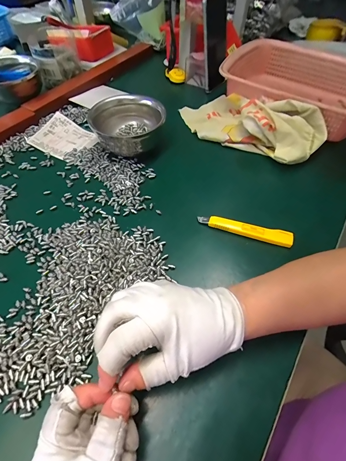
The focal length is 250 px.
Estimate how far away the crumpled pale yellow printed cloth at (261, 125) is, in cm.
46.0
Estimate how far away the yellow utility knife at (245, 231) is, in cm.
35.2
